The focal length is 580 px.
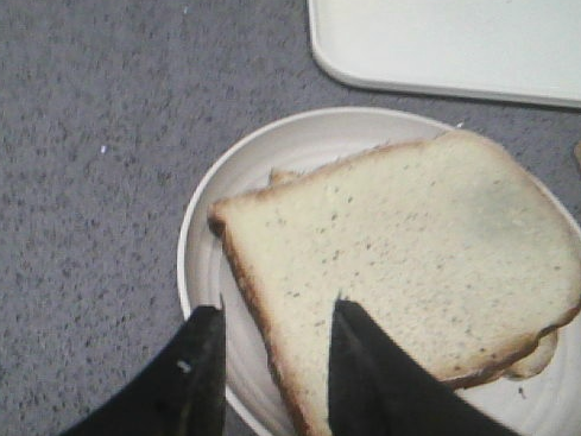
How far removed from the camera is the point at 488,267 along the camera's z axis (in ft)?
0.810

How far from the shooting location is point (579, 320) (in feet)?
0.926

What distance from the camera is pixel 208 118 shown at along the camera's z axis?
336 millimetres

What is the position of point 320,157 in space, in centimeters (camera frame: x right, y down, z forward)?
(1.6, -3.3, 32.1)

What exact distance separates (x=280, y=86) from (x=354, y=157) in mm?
115

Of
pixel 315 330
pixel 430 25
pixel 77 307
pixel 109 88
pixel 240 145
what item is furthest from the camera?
pixel 430 25

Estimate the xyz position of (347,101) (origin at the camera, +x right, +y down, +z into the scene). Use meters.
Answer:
(0.035, -0.073, 0.362)

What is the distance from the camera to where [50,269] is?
26.7 cm

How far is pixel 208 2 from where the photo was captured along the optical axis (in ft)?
1.302

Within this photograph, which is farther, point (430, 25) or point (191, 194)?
point (430, 25)

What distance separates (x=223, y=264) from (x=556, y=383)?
16.3cm

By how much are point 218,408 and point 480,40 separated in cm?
38.3

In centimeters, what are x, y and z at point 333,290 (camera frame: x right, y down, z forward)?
(1.7, 3.0, 23.9)

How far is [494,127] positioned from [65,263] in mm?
265

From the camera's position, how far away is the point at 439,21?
42.4cm

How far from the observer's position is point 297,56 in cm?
37.9

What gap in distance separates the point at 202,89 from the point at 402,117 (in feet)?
0.391

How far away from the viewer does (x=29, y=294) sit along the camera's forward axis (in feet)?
0.850

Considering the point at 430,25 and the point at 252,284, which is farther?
the point at 430,25

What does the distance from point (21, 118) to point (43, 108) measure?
0.013m

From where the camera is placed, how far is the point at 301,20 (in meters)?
0.402

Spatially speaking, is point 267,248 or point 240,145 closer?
point 267,248

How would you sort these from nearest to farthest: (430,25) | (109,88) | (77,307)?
(77,307) < (109,88) < (430,25)
